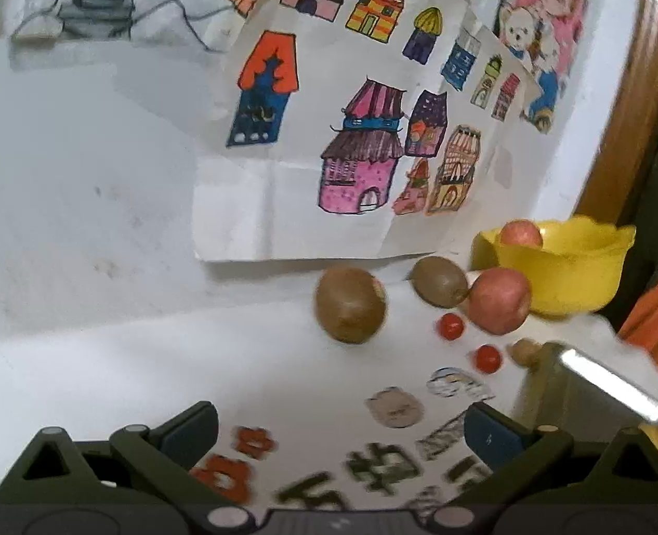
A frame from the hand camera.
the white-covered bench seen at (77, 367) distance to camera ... 7.2 inches
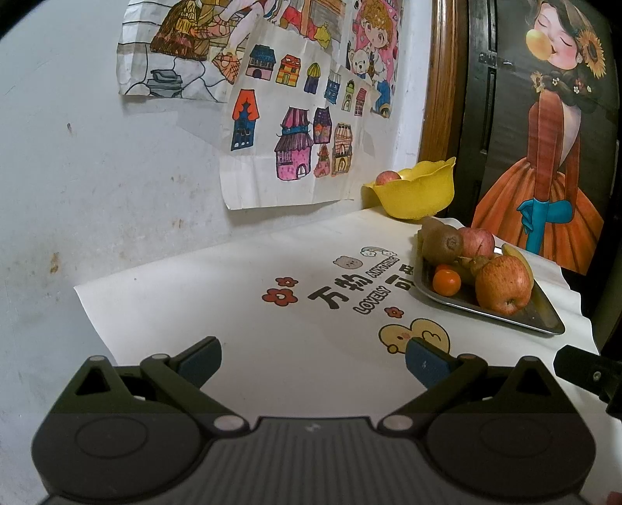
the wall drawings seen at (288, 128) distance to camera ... 15.1 inches
